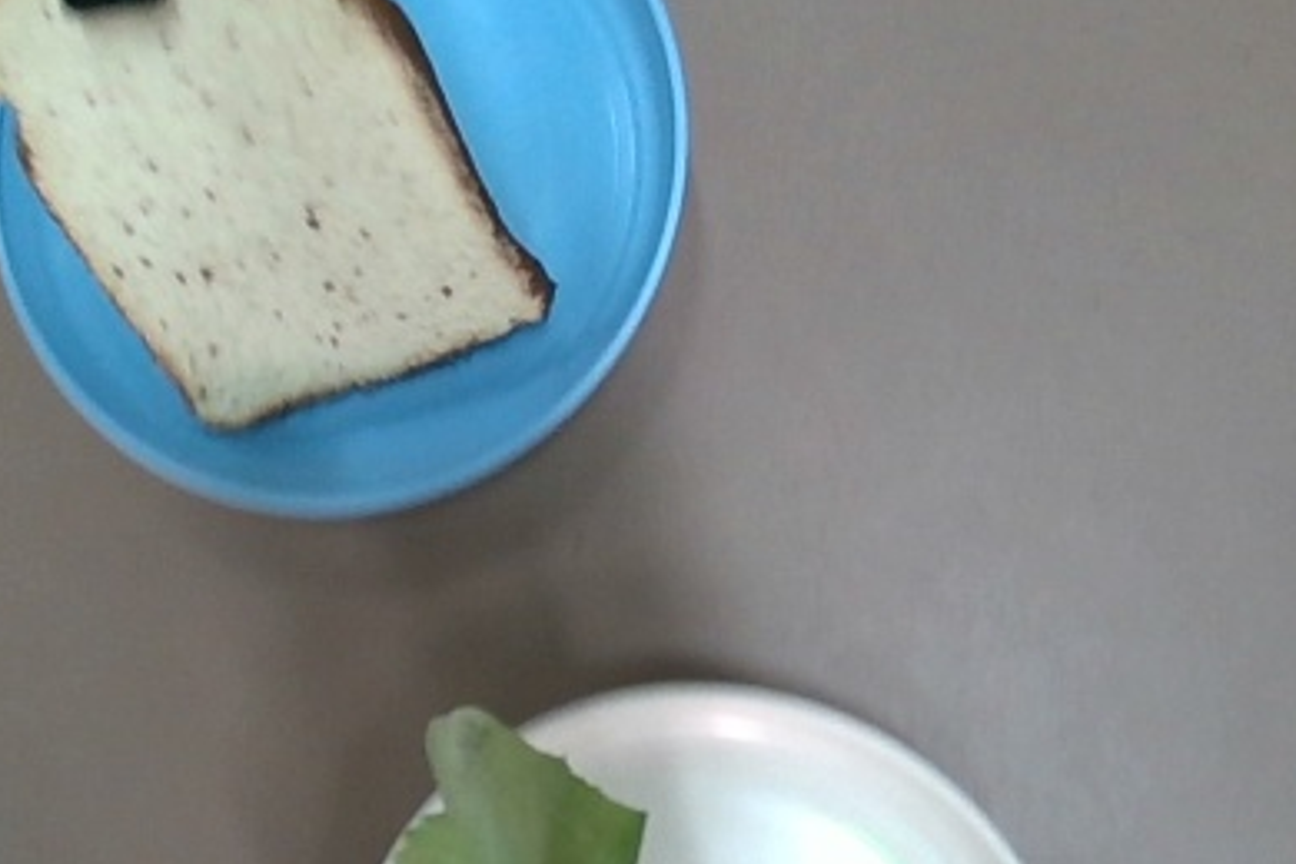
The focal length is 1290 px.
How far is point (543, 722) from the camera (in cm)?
34.6
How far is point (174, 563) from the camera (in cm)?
38.2
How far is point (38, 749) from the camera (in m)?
0.387
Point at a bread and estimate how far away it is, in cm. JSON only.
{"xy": [240, 144], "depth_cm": 32.5}
